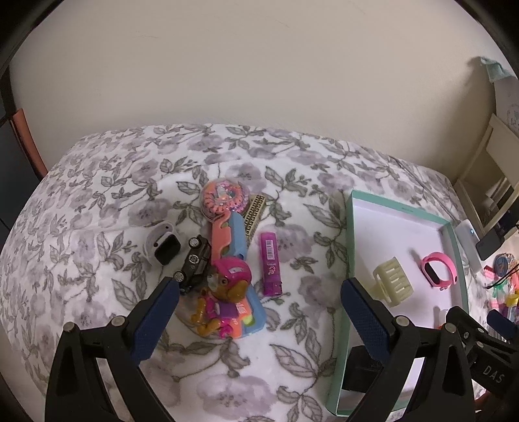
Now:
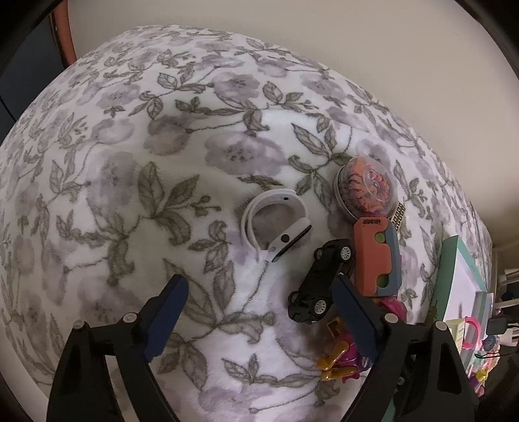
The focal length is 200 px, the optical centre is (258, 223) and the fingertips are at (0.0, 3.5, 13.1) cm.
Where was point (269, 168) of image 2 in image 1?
[161, 215]
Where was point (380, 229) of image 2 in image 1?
[225, 219]
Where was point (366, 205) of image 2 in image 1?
[219, 209]
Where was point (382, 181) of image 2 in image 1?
[236, 188]
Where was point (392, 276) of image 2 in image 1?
[231, 245]
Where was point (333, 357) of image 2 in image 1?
[200, 312]
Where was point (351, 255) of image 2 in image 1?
[200, 243]
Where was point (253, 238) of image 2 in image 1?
[152, 255]
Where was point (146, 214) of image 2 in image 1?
[102, 259]
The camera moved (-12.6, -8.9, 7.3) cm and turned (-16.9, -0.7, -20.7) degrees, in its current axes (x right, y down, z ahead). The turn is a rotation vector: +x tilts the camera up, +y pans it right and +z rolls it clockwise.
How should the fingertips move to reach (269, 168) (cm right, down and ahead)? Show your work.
Same point in image 1: (161, 215)
Lens distortion: too large to triangulate
Depth by eye ≈ 18.3 cm
Right of the camera = (x - centre x) · depth / focal length = (269 - 258) · 18.3 / 200 = 1.0 cm
Down from the camera = (y - centre y) · depth / focal length = (168 - 223) · 18.3 / 200 = -5.0 cm
Offset = (right, down, depth) - fingertips = (1.0, -5.0, 18.3) - (0.0, 3.5, 13.1) = (1.0, -8.5, 5.2) cm
Is that point where the fingertips would close? no
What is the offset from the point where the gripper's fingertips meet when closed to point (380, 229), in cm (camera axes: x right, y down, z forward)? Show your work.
Same point in image 1: (225, 219)
Lens distortion: too large to triangulate
Depth by eye ≈ 14.9 cm
Right of the camera ≈ 10.5 cm
Down from the camera ≈ 0.6 cm
Offset = (right, down, depth) - fingertips = (10.5, 0.6, 14.9) - (0.0, 3.5, 13.1) = (10.5, -2.9, 1.8) cm
Is that point where the fingertips would close? no
